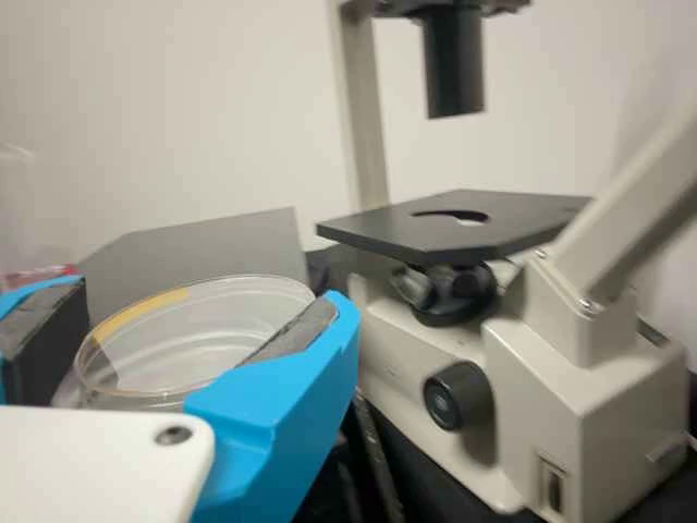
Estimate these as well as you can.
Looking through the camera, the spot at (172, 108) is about 39.6 in away.
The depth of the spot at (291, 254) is 16.9 in.
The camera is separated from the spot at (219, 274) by 15.7 in.
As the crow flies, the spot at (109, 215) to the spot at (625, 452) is 41.5 in.
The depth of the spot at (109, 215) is 41.5 in.
